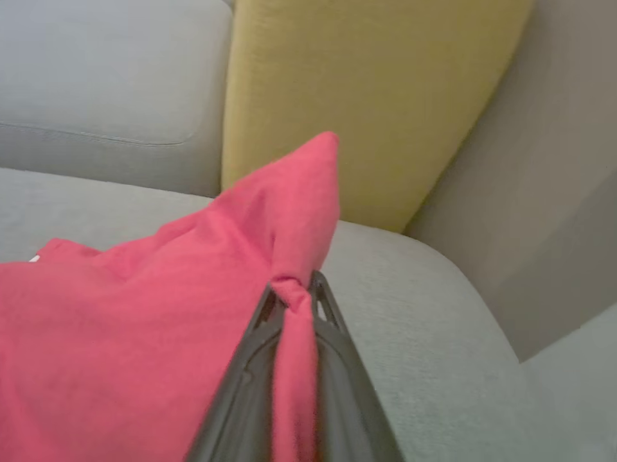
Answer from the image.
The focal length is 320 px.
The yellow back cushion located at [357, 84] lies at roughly 34.6 cm from the camera.
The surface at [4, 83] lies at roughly 41.0 cm from the camera.
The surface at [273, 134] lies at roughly 39.1 cm from the camera.
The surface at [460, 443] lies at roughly 19.8 cm from the camera.
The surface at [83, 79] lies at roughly 45.8 cm from the camera.
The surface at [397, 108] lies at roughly 36.5 cm from the camera.
